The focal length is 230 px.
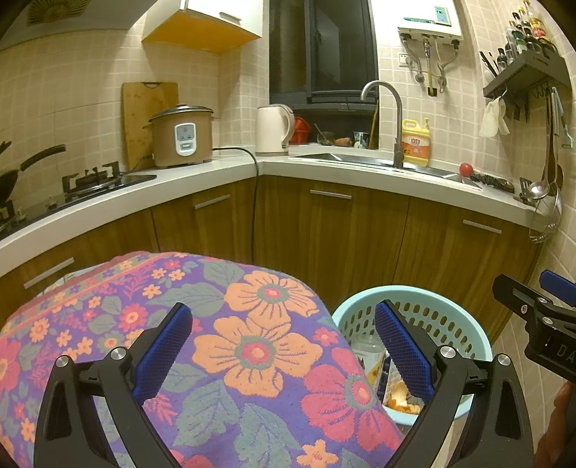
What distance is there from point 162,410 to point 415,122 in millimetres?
1249

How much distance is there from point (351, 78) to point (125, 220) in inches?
50.61

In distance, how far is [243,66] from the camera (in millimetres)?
1053

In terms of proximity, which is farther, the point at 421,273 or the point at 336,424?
the point at 421,273

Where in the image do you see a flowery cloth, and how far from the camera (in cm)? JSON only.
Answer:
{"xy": [224, 330], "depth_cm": 22.9}

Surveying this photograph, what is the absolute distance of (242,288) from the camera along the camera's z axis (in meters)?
0.29

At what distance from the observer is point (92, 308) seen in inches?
9.06

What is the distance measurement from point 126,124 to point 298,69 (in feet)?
3.53

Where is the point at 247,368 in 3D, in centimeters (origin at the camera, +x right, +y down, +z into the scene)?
(-3.8, 12.4, 18.6)

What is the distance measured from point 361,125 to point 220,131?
0.82 metres

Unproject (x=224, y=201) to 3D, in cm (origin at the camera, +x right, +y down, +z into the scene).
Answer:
(-19.6, -10.0, 70.1)

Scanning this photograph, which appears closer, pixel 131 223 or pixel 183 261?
pixel 183 261

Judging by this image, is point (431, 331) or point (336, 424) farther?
point (431, 331)

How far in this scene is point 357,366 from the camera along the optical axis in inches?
7.41

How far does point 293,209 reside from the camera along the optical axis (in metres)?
0.82

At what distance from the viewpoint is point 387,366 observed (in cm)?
34.9

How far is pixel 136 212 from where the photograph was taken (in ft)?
1.48

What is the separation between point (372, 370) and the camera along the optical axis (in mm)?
316
